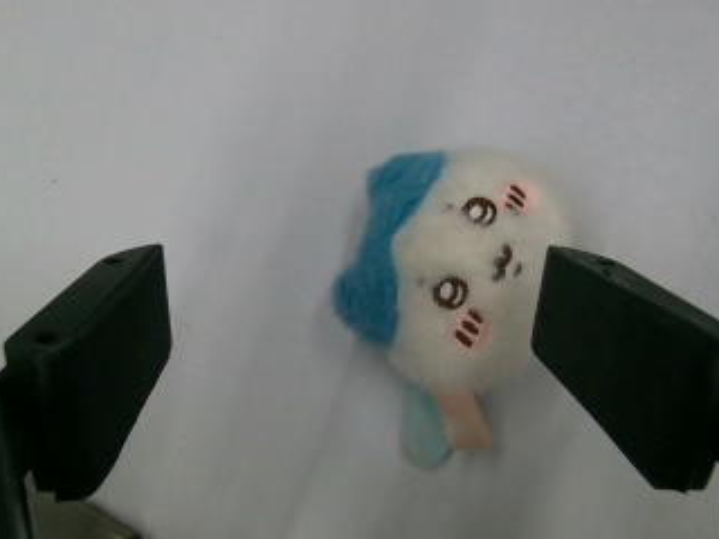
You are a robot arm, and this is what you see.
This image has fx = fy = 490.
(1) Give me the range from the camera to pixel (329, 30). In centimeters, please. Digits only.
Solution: 17.7
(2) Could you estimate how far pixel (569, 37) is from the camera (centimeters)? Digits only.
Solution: 16.1
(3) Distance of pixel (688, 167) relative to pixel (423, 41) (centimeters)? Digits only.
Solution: 9.0
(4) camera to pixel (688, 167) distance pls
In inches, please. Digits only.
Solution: 5.7
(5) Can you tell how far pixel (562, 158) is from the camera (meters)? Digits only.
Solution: 0.152
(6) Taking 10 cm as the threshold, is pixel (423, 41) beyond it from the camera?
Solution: Yes.
